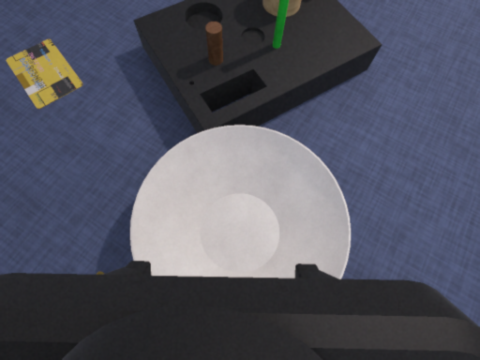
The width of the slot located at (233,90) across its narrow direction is 25 mm.
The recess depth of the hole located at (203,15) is 12 mm.
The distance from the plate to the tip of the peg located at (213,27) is 38 mm.
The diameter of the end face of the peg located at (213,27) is 15 mm.
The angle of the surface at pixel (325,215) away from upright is 46°.
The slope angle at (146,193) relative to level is 51°.
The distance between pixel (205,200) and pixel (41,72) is 245 mm.
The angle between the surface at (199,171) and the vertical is 48°.
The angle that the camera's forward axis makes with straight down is 22°.
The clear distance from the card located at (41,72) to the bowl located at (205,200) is 163 mm.
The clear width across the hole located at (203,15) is 41 mm.
